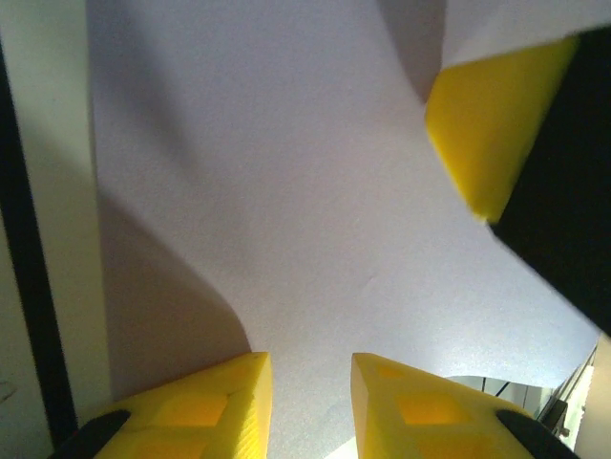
Question: how far between the surface at (573, 189) and the sheet at (287, 191)
[cm] No need to be exact. Return JSON.
Answer: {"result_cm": 6}

Question: Which is more close to camera, the sheet at (287, 191) or the surface at (573, 189)? Return JSON.
Answer: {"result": "surface at (573, 189)"}

Question: Tell me the distance from the camera to the surface at (304, 254). [cm] No need to be exact. Return JSON.
Answer: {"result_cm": 10}

Question: Which object lies further away from the lens, the surface at (131, 27) or the surface at (274, 269)? Return JSON.
Answer: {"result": "surface at (274, 269)"}

Question: Is the surface at (292, 165) less than 7 cm out from the lens? Return JSON.
Answer: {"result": false}

